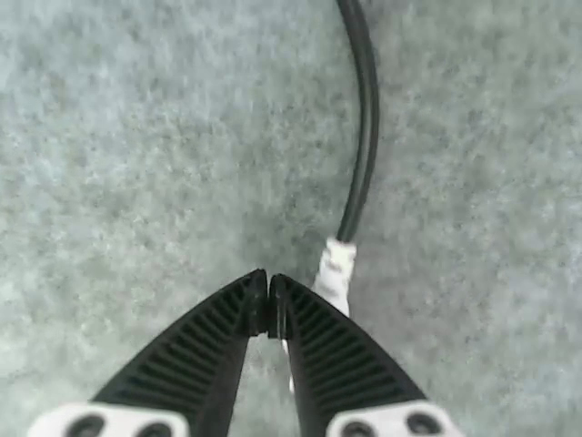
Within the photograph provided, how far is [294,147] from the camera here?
11.4cm

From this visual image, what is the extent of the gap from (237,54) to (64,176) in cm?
6.0

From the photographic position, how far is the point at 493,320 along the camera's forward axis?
0.132 meters

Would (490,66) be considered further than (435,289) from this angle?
No

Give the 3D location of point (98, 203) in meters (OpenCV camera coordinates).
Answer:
(-0.058, -0.004, 0.119)

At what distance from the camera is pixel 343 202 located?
0.391 feet

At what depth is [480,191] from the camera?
0.118 metres

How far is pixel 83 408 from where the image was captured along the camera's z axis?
0.072m

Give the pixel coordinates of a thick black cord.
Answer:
[364, 136]

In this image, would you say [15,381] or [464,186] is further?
[15,381]

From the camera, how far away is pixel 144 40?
104mm

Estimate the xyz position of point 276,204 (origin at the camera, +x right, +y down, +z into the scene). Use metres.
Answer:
(-0.007, -0.004, 0.119)

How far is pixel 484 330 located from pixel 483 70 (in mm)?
80

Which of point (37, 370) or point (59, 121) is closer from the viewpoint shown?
point (59, 121)

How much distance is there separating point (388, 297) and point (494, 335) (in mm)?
38

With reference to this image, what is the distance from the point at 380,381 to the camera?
0.280 feet

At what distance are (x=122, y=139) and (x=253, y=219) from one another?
0.138 ft

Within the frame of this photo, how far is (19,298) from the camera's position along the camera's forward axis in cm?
13.1
